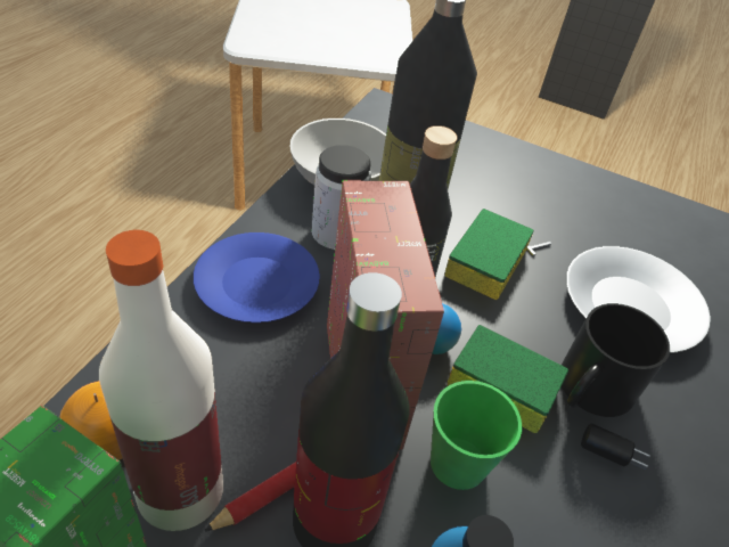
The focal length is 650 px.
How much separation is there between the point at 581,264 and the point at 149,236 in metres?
0.60

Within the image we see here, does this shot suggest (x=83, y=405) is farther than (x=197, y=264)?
No

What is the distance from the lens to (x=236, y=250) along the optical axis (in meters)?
0.80

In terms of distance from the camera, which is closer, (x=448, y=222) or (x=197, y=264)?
(x=448, y=222)

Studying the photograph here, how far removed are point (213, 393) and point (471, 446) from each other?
0.938ft

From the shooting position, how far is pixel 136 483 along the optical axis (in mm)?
518

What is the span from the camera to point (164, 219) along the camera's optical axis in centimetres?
172.8

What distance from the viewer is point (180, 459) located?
1.590ft

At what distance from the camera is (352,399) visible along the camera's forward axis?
0.41 metres

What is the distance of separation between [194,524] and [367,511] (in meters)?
0.17

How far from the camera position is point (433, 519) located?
0.60 meters

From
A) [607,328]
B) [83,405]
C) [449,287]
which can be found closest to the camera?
[83,405]

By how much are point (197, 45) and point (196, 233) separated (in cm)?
102.4

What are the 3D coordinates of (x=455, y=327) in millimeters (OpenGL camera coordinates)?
(97, -58, -699)

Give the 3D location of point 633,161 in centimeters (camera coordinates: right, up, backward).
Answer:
(89.5, 37.3, -217.3)

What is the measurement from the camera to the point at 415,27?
2.70 metres

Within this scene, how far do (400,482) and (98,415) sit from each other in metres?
0.28

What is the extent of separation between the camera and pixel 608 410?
68.9cm

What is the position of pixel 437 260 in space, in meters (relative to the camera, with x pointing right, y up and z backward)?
(0.080, 0.014, -0.715)

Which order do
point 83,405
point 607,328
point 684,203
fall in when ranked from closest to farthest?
point 83,405
point 607,328
point 684,203

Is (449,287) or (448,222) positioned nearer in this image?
(448,222)

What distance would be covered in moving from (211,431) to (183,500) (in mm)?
76

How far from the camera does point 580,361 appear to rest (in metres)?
0.68
